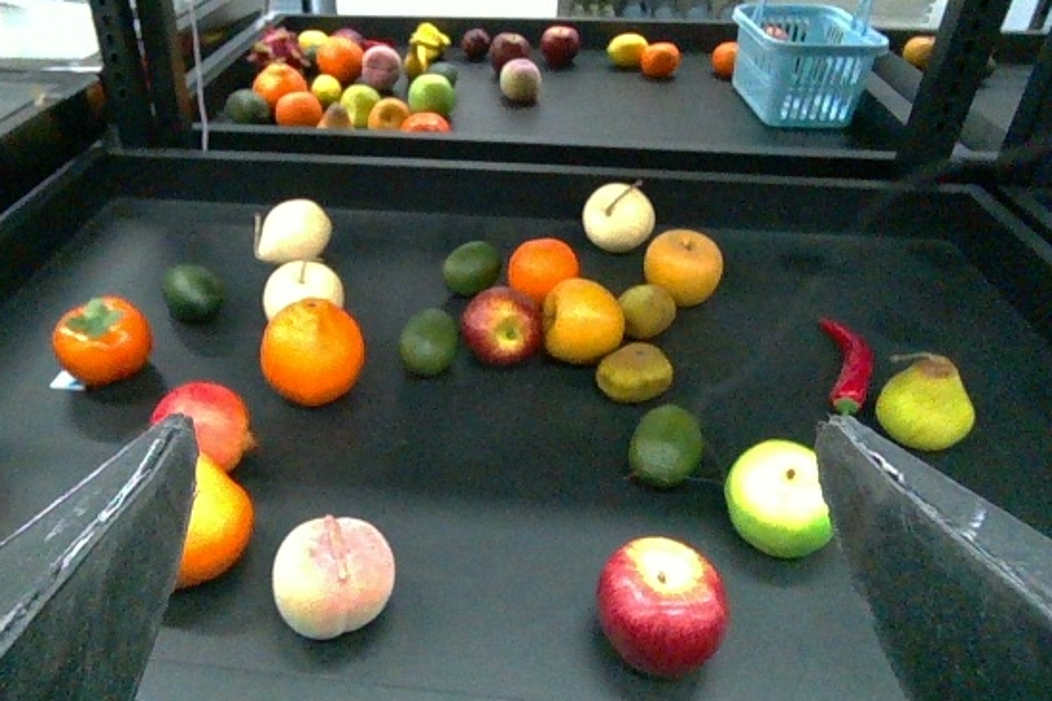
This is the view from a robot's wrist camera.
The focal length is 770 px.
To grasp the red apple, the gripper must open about 8.2 centimeters.
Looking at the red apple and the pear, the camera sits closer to the red apple.
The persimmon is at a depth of 73.3 centimeters.
